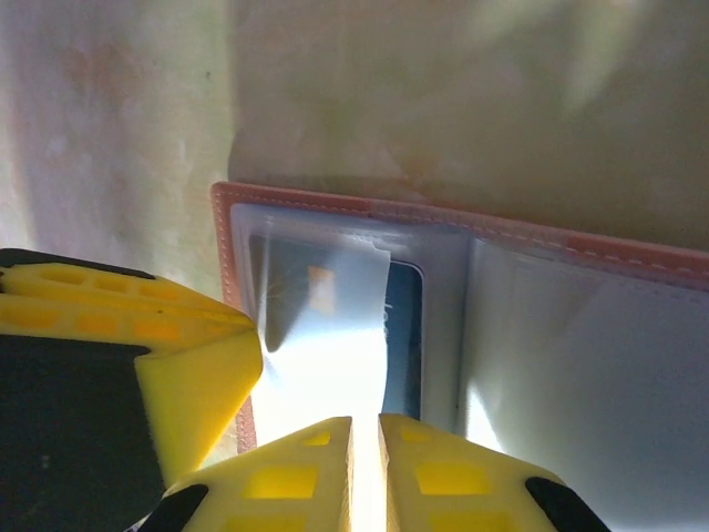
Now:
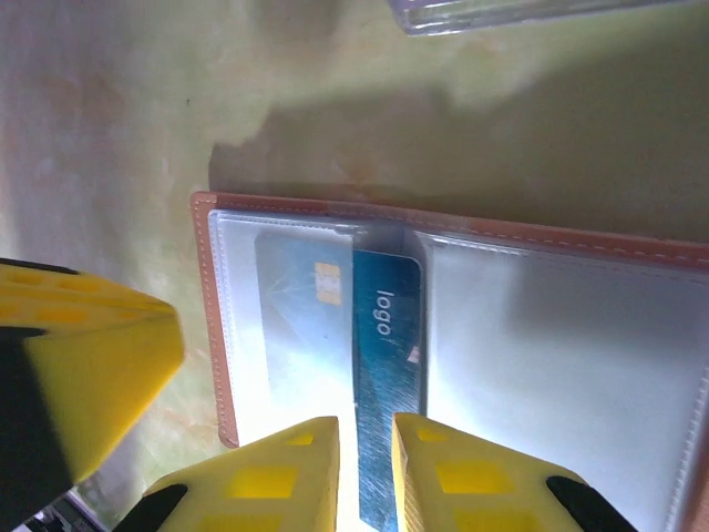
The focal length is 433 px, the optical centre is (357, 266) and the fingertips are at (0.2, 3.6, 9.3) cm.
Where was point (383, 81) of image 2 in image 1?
[455, 50]
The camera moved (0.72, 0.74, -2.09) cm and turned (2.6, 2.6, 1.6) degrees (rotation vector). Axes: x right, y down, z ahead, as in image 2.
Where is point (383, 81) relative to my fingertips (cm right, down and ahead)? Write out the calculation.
Same point in image 1: (455, 50)
Lens distortion: small
Without the rotation = (455, 50) rotated by (-2.6, -2.6, -1.6) degrees = (427, 73)
Parallax in x = 427 - 383 = 44 px
Pixels from centre = 427 - 357 = 70 px
Depth = (focal length * move right - pixels from centre * move ahead) / parallax = (433 * 0.72 - 70 * (-2.09)) / 44 = (311.76 - (-146.3)) / 44 = 458.06 / 44 = 10.4 cm
Right of the camera = (x - centre x) * depth / focal length = (383 - 357) * 10.4 / 433 = 0.6 cm
Down from the camera = (y - centre y) * depth / focal length = (81 - 266) * 10.4 / 433 = -4.4 cm
From the fingertips = (right, down, depth) - fingertips = (0.6, -4.4, 10.4) - (0.2, 3.6, 9.3) = (0.4, -8.0, 1.1) cm
Would the fingertips close on that exact spot? no
